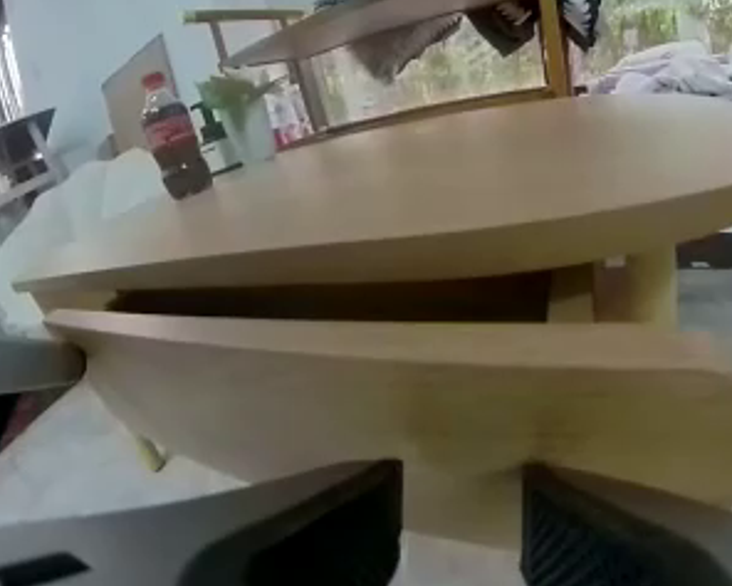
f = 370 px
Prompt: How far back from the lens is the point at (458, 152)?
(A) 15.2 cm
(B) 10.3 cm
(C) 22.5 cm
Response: C

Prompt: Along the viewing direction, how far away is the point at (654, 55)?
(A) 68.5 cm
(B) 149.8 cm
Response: A

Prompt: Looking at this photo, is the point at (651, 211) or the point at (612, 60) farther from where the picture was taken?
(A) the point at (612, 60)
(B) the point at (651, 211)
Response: A

